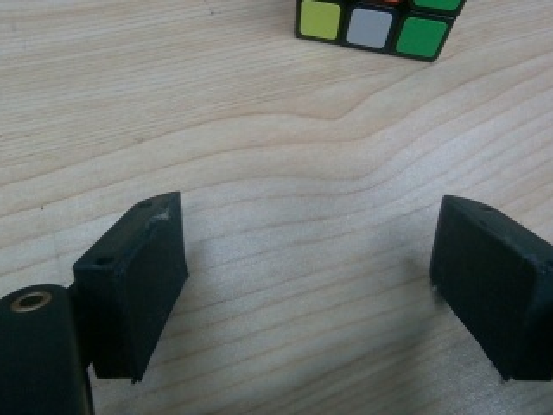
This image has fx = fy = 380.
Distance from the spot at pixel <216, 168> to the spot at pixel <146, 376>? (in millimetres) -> ~62 millimetres
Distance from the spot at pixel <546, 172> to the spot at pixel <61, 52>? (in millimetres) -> ~178 millimetres
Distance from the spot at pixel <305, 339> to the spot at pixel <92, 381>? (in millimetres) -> ~52 millimetres
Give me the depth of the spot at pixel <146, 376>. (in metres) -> ~0.090 metres
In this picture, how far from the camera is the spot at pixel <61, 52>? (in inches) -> ~5.6 inches
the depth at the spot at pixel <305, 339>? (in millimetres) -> ~95 millimetres
